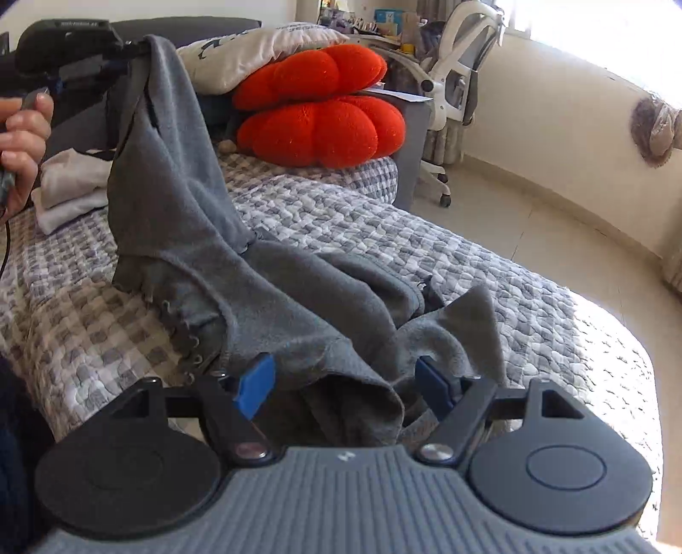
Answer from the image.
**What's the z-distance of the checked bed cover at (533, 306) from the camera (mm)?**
About 311 mm

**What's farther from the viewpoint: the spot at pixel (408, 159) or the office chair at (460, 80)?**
The office chair at (460, 80)

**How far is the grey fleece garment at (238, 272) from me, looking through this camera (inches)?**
About 8.4 in

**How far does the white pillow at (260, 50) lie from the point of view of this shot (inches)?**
About 19.9 in

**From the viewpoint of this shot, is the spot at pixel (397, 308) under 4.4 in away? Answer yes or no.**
No

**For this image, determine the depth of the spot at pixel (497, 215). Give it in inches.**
About 57.6 in

